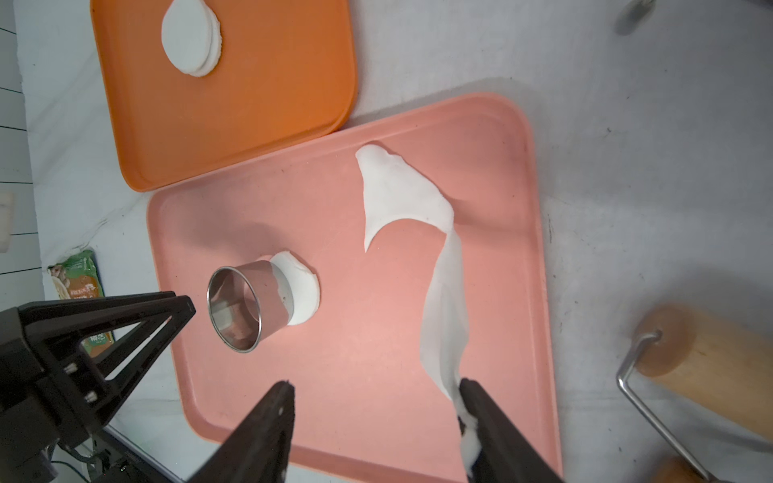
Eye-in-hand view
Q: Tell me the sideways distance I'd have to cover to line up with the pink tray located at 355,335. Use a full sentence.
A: Relative to the jaws, the side-to-side position of the pink tray located at 355,335 is 0.020 meters to the left.
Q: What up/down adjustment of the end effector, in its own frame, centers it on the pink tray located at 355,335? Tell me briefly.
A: It's 0.081 meters down in the gripper's frame.
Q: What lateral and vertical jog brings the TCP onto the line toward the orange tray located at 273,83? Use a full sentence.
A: Aligning the claw with the orange tray located at 273,83 in the end effector's frame takes 0.093 meters to the left and 0.098 meters up.
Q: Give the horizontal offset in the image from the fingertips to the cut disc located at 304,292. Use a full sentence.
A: The lateral move that lines the hand up with the cut disc located at 304,292 is 0.067 meters to the left.
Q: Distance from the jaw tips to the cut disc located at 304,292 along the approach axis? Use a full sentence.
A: Measured along the approach axis, the fingertips are short of the cut disc located at 304,292 by 0.135 meters.
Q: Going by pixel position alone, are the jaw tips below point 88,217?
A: Yes.
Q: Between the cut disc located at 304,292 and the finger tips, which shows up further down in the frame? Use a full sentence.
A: In the frame, the finger tips appear further down.
